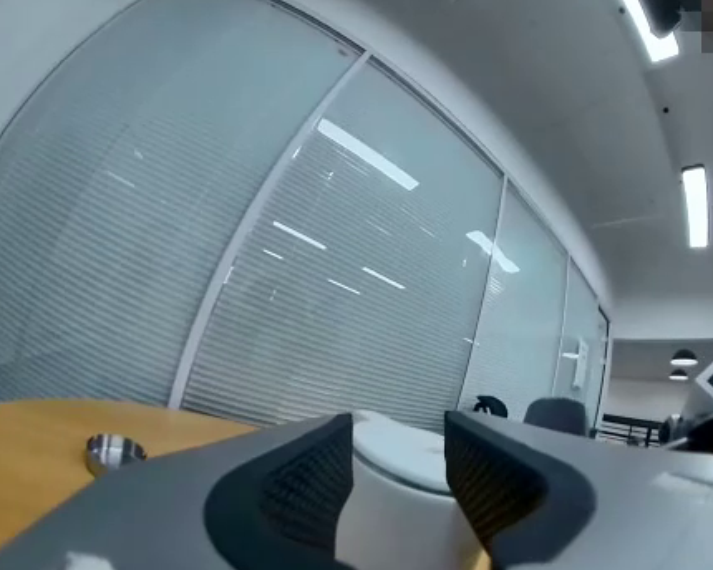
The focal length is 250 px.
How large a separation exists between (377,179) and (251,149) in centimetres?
49.2

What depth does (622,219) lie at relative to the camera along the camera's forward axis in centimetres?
195.3

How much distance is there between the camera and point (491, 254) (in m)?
1.273

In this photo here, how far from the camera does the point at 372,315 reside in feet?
3.074

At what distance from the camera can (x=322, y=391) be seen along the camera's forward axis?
0.826 m

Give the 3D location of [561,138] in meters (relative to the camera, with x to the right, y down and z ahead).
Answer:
(1.919, -1.506, 1.740)

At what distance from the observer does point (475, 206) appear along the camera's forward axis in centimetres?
125.3

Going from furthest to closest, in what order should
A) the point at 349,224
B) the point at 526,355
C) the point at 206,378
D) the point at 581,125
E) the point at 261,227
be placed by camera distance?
1. the point at 581,125
2. the point at 526,355
3. the point at 349,224
4. the point at 261,227
5. the point at 206,378

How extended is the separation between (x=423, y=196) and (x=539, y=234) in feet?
3.884

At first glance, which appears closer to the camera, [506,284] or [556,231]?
[506,284]

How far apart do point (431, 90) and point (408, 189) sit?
0.781m

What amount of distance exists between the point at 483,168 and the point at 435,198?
534 millimetres

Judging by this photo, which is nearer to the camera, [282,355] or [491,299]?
[282,355]

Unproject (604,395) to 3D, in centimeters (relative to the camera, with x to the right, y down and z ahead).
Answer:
(335.1, 155.2, 221.1)

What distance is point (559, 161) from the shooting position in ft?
6.370

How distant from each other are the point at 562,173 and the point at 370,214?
2555mm

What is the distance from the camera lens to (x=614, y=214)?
6.533 ft

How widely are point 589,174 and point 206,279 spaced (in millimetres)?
3329

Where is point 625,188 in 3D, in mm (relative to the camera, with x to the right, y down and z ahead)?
(2880, -1154, 1679)

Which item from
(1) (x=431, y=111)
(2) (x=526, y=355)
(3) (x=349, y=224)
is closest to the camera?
(3) (x=349, y=224)

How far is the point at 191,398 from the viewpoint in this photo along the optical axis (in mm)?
666

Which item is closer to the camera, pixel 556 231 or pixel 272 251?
pixel 272 251

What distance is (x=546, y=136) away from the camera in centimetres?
181.1
